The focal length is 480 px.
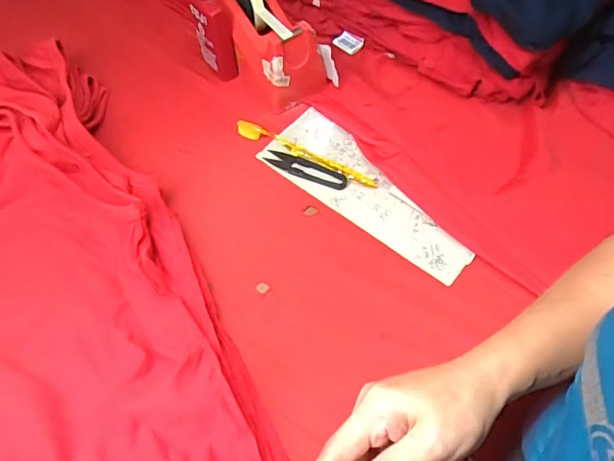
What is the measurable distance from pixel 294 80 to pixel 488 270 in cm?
30.3

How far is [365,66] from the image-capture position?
0.609 metres

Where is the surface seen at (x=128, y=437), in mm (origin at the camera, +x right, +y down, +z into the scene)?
(-140, 163, 378)

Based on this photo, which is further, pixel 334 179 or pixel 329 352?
pixel 334 179

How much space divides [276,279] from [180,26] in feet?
1.303

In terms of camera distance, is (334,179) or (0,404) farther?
(334,179)

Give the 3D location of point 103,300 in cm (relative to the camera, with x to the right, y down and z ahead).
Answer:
(-18.9, 6.5, 44.8)

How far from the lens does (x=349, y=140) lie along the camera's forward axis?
556 millimetres

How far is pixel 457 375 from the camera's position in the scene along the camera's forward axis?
302mm

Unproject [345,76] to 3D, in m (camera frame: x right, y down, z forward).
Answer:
(0.047, -0.186, 0.584)

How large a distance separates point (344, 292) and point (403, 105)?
248mm

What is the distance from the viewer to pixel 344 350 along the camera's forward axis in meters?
0.446

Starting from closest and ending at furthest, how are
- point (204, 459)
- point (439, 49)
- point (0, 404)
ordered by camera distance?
point (204, 459)
point (0, 404)
point (439, 49)

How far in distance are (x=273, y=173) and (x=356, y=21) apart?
24.7cm

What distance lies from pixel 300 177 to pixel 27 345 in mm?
311

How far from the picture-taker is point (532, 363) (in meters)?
0.307

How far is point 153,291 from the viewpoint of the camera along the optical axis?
1.449 feet

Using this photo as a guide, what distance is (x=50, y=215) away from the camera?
494 millimetres

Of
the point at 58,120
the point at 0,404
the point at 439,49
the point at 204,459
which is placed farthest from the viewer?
the point at 439,49

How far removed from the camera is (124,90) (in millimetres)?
612

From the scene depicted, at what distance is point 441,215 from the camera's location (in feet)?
1.625

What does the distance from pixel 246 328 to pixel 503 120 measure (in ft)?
1.241

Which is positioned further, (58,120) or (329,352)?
(58,120)
